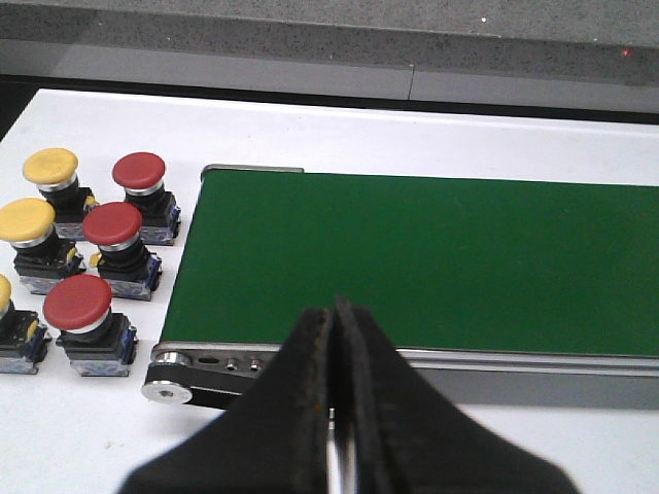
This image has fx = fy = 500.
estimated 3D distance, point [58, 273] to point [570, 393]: 37 cm
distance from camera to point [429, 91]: 56 cm
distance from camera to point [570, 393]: 35 cm
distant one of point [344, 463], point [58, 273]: Point [58, 273]
